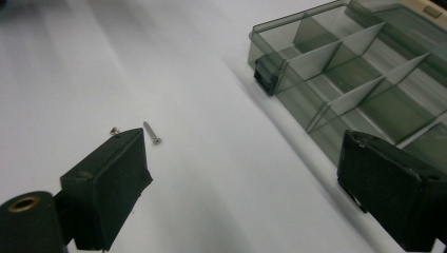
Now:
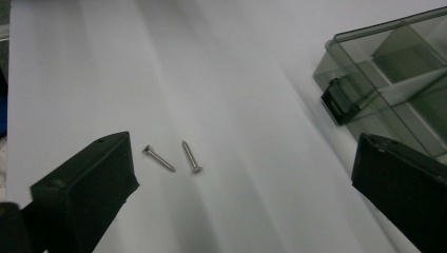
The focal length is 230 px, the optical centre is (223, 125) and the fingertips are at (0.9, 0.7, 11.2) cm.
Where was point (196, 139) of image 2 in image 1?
[154, 118]
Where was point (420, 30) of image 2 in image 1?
[321, 20]
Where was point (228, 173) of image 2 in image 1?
[183, 141]
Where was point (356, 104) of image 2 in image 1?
[276, 76]
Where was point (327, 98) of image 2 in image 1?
[257, 76]
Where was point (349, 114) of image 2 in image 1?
[272, 84]
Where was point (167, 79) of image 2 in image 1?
[127, 75]
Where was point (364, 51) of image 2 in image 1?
[286, 39]
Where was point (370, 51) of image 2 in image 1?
[290, 39]
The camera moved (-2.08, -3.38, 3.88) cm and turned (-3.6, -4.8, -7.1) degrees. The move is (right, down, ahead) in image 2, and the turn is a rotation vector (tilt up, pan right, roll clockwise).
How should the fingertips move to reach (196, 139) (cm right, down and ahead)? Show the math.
Same point in image 1: (154, 118)
Lens distortion: small
Corrected for the turn = (154, 118) rotated by (3.6, 4.8, 7.1) degrees = (176, 97)
Disparity in y = 97 - 139 = -42 px
Pixels from centre = 97 - 125 = -28 px
Depth = (focal length * move down - pixels from centre * move ahead) / disparity = (230 * (-3.38) - (-28) * 3.88) / (-42) = (-777.4 - (-108.64)) / (-42) = -668.76 / (-42) = 15.9 cm
Right of the camera = (x - centre x) * depth / focal length = (196 - 223) * 15.9 / 230 = -1.9 cm
Down from the camera = (y - centre y) * depth / focal length = (139 - 125) * 15.9 / 230 = 1.0 cm
From the fingertips = (right, down, depth) - fingertips = (-1.9, 1.0, 15.9) - (0.9, 0.7, 11.2) = (-2.8, 0.3, 4.7) cm
Between the fingers? no
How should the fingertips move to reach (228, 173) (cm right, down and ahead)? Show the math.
Same point in image 1: (183, 141)
Lens distortion: small
Corrected for the turn = (183, 141) rotated by (3.6, 4.8, 7.1) degrees = (202, 123)
Disparity in y = 123 - 173 = -50 px
Pixels from centre = 123 - 125 = -2 px
Depth = (focal length * move down - pixels from centre * move ahead) / disparity = (230 * (-3.38) - (-2) * 3.88) / (-50) = (-777.4 - (-7.76)) / (-50) = -769.64 / (-50) = 15.4 cm
Right of the camera = (x - centre x) * depth / focal length = (228 - 223) * 15.4 / 230 = 0.3 cm
Down from the camera = (y - centre y) * depth / focal length = (173 - 125) * 15.4 / 230 = 3.2 cm
From the fingertips = (right, down, depth) - fingertips = (0.3, 3.2, 15.4) - (0.9, 0.7, 11.2) = (-0.6, 2.5, 4.2) cm
Between the fingers? no
